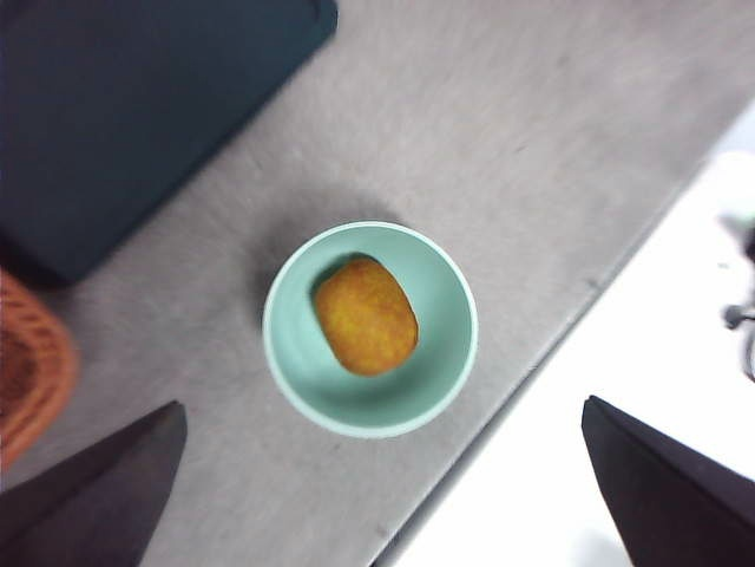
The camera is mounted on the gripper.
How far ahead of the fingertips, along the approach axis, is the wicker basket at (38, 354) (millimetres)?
The wicker basket at (38, 354) is 132 mm ahead.

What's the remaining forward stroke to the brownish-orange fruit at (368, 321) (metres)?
0.181 m forward.

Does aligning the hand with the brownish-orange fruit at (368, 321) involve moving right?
No

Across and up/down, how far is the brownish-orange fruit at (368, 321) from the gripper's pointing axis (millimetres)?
Go 11 mm to the left and 59 mm down.

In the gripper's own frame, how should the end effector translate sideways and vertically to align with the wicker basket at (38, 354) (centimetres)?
To line the gripper up with the wicker basket at (38, 354) in its own frame, it should move 17.3 cm to the left and 5.5 cm down.

